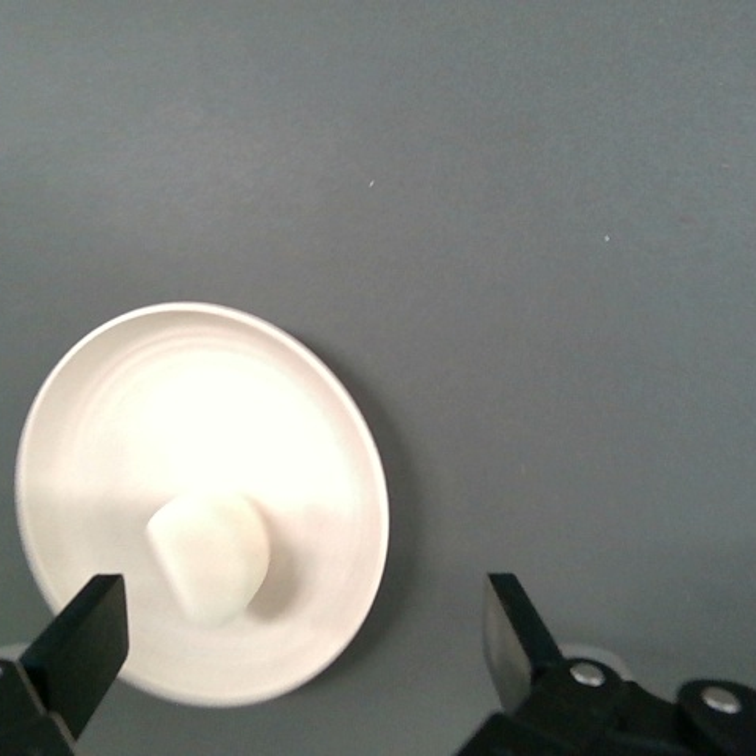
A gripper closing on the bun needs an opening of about 5cm.
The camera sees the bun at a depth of 29cm.
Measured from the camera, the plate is 30cm away.
